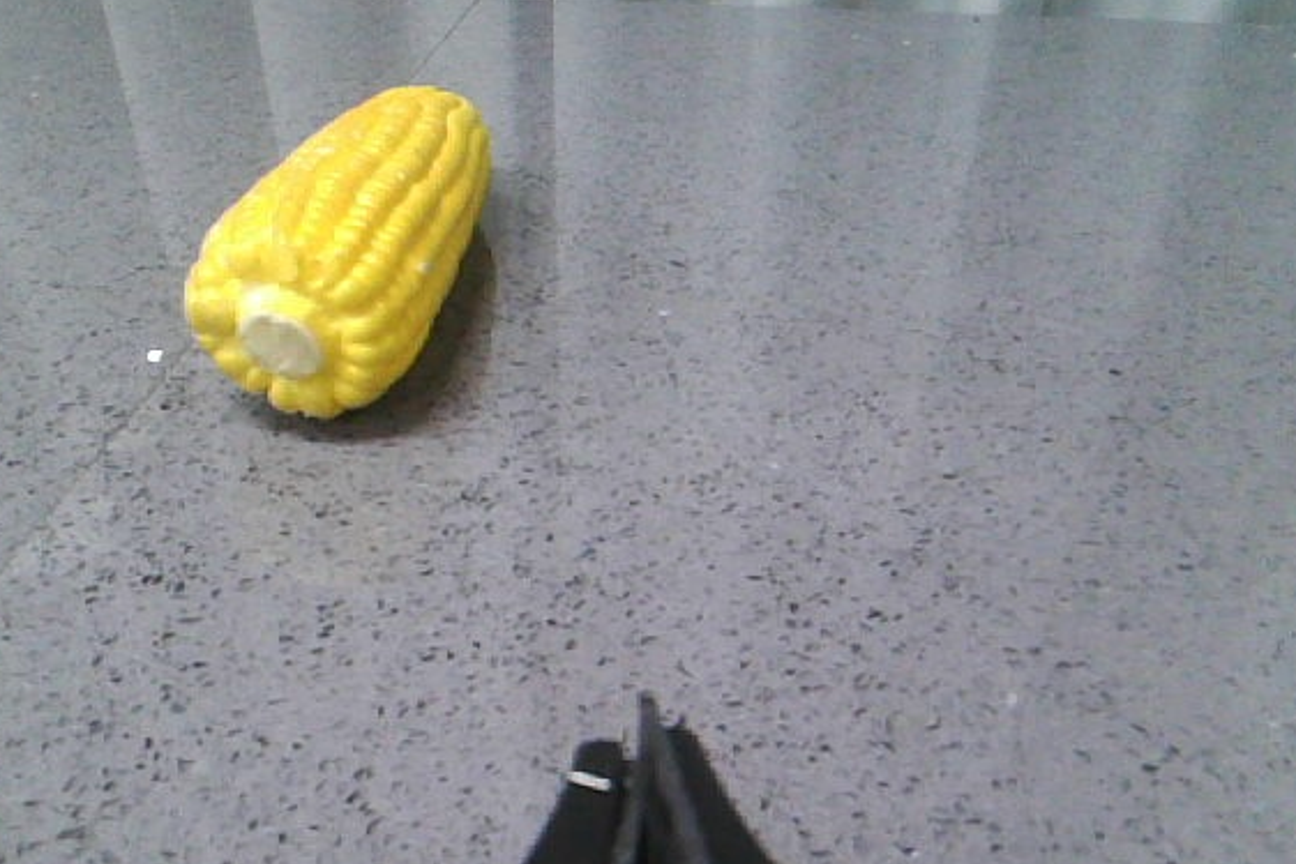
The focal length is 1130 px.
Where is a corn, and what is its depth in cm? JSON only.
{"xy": [342, 252], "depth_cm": 23.9}
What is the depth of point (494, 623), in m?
0.21
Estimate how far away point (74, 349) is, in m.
0.29
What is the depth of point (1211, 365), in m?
0.30
